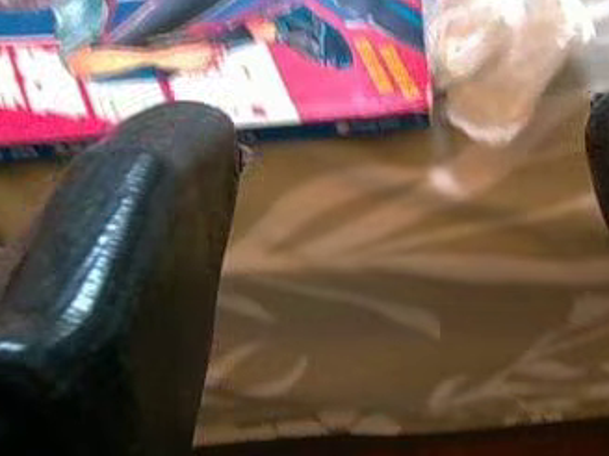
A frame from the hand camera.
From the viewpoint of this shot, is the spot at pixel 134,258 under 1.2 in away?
no
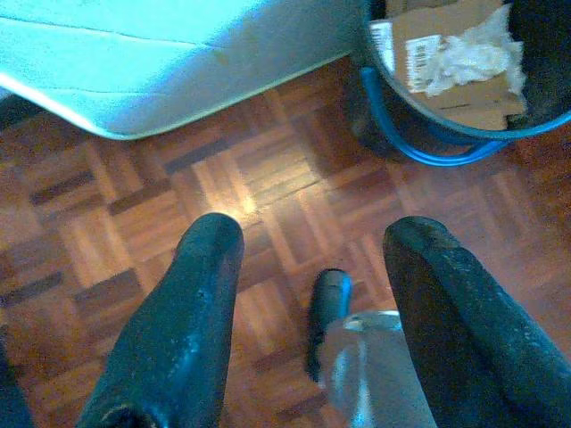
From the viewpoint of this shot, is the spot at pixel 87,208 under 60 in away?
yes
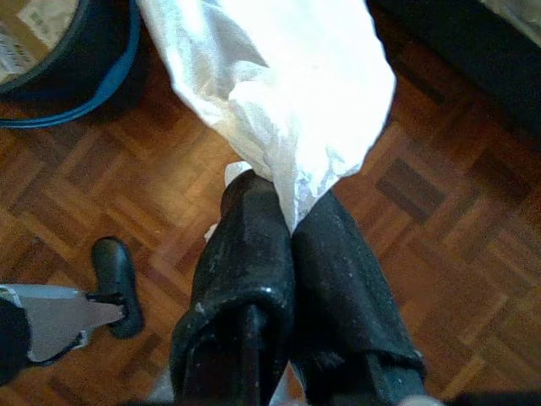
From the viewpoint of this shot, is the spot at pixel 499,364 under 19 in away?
no
